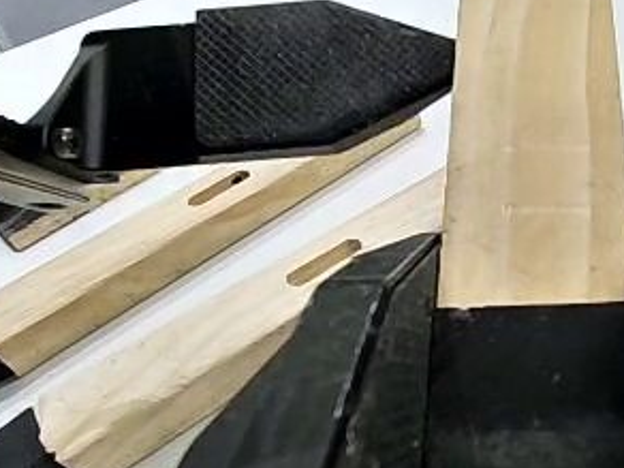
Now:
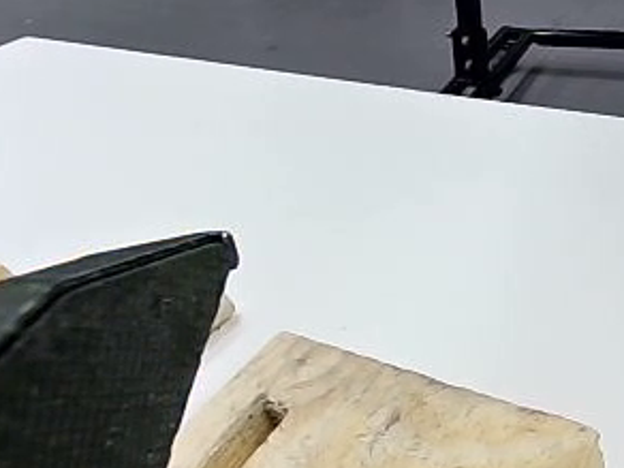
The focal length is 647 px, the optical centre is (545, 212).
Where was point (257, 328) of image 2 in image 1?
hidden
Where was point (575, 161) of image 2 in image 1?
out of view
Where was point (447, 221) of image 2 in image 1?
out of view
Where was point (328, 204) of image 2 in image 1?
out of view
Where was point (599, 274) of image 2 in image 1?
out of view
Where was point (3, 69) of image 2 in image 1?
out of view
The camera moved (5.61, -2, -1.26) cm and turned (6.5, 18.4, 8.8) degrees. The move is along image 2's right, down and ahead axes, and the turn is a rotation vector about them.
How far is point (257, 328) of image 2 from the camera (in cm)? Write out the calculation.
In image 1: hidden, so can't triangulate
Estimated depth ≈ 30.5 cm
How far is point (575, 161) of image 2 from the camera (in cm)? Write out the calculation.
In image 1: out of view, so can't triangulate
Estimated depth ≈ 41.3 cm
